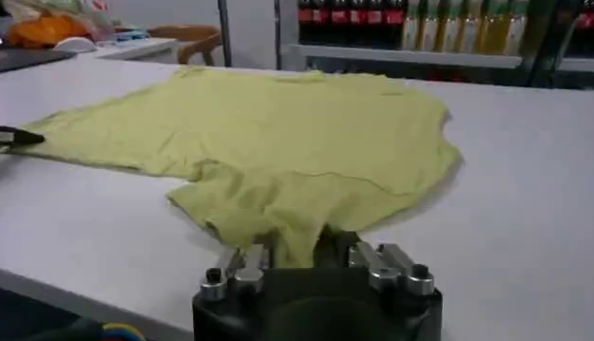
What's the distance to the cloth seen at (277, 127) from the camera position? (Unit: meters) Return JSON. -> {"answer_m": 0.372}
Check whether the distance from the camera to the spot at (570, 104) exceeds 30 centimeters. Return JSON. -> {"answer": true}
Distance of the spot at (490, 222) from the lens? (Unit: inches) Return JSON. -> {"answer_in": 9.0}
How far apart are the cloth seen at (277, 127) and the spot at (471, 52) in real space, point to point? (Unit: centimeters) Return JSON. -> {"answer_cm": 113.8}
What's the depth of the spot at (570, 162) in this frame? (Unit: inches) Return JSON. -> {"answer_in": 11.8}
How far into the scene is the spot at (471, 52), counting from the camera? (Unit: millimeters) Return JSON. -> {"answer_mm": 1187}
